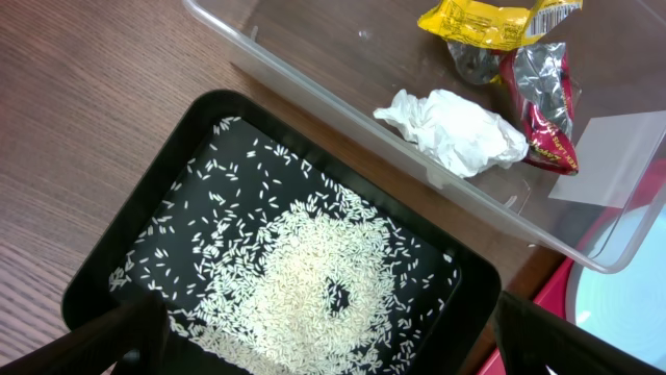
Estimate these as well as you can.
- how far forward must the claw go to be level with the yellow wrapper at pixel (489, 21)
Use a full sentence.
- Projected onto the approach axis, the distance from the fingertips to the yellow wrapper at pixel (489, 21) comes to 20.9cm.
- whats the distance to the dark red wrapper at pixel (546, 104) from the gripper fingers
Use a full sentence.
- From the fingertips, the distance to the dark red wrapper at pixel (546, 104) comes to 23.9cm.
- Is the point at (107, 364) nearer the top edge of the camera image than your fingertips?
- No.
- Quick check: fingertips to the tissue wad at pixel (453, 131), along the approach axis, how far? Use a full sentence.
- Projected onto the approach axis, the distance from the fingertips to the tissue wad at pixel (453, 131) comes to 17.8cm.
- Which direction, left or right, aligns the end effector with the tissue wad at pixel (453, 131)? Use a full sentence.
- The side of the gripper that the tissue wad at pixel (453, 131) is on is the right.
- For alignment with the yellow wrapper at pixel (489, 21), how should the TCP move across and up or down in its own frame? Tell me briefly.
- Move the gripper 11.6cm to the right and 7.4cm up.
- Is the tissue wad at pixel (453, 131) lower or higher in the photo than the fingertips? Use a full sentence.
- In the photo, the tissue wad at pixel (453, 131) appears higher than the fingertips.
